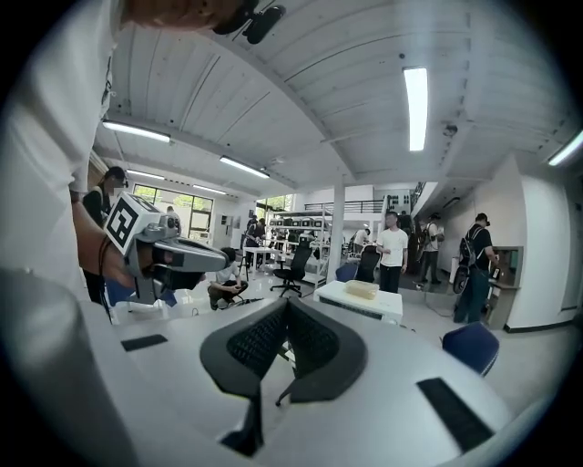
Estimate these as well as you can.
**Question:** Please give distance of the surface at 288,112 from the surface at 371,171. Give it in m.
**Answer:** 2.42

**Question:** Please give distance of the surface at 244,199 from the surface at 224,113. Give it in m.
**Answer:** 3.76

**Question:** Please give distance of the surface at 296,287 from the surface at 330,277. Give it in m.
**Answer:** 0.98

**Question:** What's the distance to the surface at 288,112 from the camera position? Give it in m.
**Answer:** 1.60

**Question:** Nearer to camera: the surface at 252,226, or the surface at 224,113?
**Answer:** surface at 224,113

